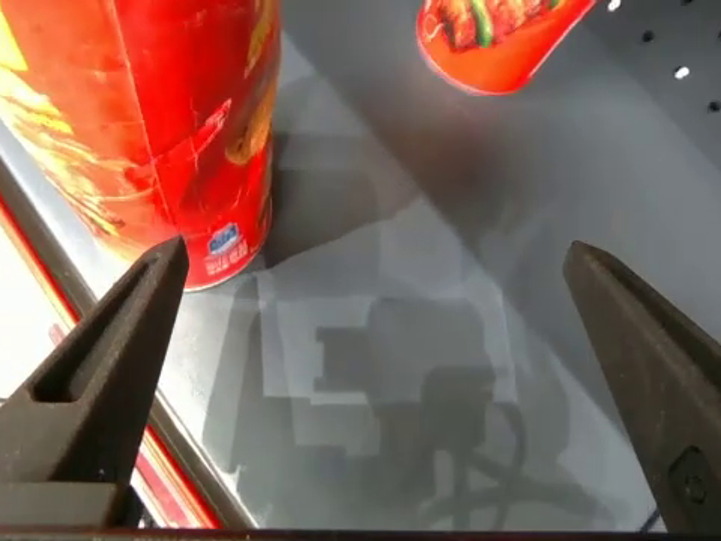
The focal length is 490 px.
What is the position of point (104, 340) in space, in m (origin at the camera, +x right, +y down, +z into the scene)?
(-0.046, 0.013, 0.087)

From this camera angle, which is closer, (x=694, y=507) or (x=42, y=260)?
(x=694, y=507)

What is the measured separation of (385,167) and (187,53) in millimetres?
156

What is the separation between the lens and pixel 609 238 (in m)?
0.255

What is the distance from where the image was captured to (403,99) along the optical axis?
0.246 metres

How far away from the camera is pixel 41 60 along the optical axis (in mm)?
75

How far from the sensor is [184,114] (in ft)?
0.304

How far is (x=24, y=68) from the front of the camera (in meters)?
0.076

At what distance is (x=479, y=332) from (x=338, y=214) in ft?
0.265

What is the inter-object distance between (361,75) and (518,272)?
12.4 cm

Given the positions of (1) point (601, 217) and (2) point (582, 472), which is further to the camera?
(1) point (601, 217)

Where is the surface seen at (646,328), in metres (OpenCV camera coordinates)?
(0.055, 0.011, 0.095)

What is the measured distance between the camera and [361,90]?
24.2 cm

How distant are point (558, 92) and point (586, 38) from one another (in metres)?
0.057

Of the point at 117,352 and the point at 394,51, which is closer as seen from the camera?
the point at 117,352

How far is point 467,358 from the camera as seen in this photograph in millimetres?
210

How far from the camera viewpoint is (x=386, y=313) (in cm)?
20.7

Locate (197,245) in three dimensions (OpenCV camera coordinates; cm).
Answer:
(-4.9, -0.7, 14.4)

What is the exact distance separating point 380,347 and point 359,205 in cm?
6.5

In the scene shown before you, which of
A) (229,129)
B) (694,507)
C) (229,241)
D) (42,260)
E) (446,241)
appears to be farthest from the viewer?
(446,241)

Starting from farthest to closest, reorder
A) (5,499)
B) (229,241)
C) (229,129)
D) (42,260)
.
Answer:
(42,260), (229,241), (229,129), (5,499)

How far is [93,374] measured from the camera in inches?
3.19

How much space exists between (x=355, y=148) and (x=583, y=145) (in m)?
0.134
